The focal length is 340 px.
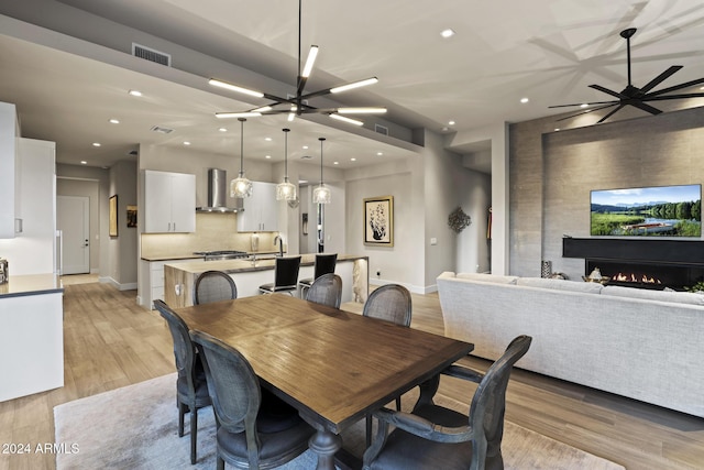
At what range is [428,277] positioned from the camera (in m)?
7.23

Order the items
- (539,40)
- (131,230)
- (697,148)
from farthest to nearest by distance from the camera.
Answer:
(131,230), (697,148), (539,40)

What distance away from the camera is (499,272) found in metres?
6.63

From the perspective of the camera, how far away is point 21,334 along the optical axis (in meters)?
2.79

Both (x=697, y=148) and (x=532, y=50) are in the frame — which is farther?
(x=697, y=148)

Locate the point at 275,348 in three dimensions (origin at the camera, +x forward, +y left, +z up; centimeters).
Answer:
(186, 42, -62)

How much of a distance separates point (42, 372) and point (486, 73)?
571 cm

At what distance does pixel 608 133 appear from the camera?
19.1 ft

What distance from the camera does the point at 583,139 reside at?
6.07 meters

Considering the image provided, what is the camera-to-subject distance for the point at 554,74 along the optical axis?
4.49 metres

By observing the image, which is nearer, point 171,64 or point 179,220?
point 171,64

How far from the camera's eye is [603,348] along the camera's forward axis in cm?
272

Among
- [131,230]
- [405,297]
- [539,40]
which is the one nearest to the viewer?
[405,297]

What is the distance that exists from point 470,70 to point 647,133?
137 inches

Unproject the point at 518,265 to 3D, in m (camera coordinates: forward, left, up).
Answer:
(6.64, -3.28, -0.61)

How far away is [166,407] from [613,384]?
11.6ft

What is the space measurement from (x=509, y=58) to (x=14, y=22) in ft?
15.7

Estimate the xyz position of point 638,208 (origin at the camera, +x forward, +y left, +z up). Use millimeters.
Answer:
(5527, -4692, 432)

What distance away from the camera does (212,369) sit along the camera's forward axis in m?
1.44

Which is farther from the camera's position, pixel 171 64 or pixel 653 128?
pixel 653 128

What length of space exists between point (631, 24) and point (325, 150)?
4654 millimetres

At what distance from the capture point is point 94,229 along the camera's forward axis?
9.57 metres

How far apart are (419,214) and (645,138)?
3.90 metres
